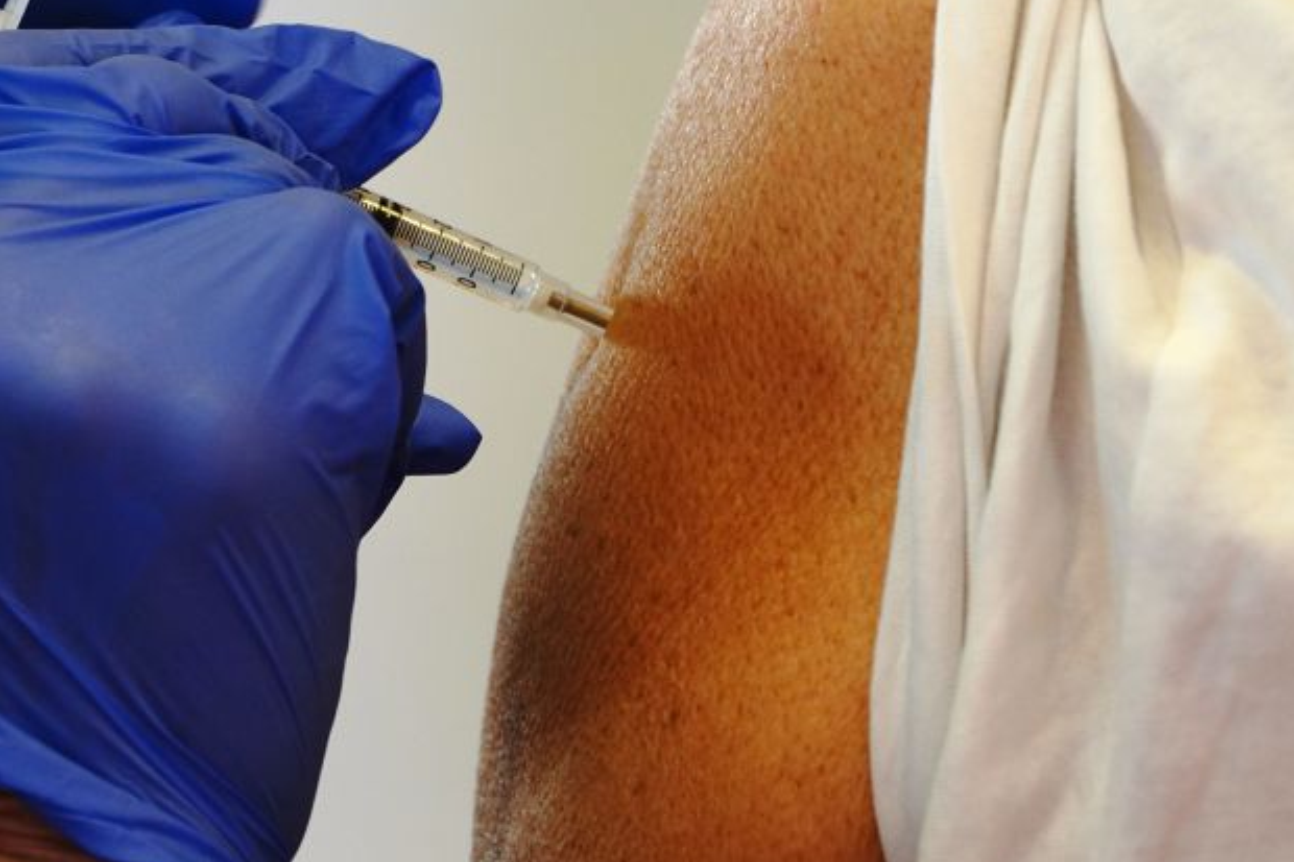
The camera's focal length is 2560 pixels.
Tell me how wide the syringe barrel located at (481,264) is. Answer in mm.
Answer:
about 7 mm
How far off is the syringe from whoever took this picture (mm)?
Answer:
about 348 mm
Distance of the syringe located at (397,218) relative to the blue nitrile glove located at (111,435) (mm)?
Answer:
about 74 mm
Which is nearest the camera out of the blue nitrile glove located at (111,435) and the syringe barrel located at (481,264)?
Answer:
the blue nitrile glove
